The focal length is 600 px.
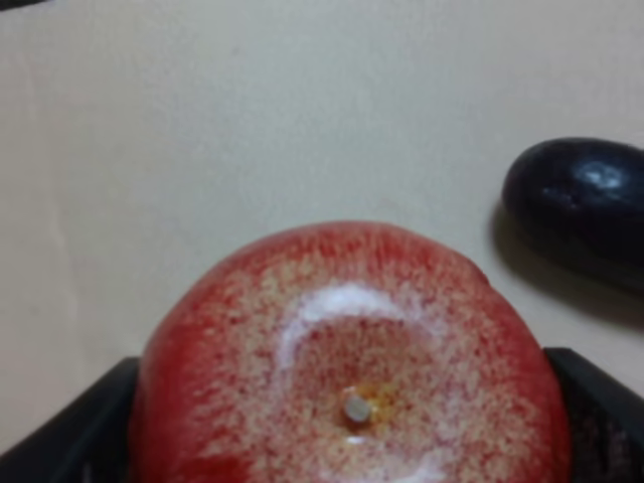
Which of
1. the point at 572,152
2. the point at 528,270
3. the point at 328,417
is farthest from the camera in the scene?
the point at 528,270

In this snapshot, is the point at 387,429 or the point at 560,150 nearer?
the point at 387,429

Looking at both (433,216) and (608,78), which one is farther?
(608,78)

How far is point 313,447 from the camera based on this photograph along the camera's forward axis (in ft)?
0.25

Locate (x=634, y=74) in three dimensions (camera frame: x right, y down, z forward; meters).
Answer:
(0.135, -0.073, 0.262)

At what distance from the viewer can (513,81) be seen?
25.9cm

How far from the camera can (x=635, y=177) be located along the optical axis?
7.40 inches

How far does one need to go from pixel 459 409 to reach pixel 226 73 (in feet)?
0.68

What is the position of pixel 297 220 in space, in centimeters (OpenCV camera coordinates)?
(-0.8, -0.9, 22.9)

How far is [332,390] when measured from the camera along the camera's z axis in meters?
0.08

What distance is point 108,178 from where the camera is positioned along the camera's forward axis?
0.769ft

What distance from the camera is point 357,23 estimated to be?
0.27m

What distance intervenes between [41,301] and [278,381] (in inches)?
6.36

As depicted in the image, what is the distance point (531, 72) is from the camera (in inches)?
10.27

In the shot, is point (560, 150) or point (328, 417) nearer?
point (328, 417)

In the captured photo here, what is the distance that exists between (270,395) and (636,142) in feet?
0.73

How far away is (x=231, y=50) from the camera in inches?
10.31

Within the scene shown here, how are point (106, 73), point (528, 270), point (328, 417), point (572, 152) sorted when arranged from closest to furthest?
1. point (328, 417)
2. point (572, 152)
3. point (528, 270)
4. point (106, 73)

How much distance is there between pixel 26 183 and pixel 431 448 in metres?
0.20

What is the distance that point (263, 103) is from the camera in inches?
9.88

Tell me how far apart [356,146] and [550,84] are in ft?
0.29

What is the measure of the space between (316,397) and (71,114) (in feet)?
0.68

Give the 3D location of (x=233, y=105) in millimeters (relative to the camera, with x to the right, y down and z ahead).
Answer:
(-35, -58, 250)
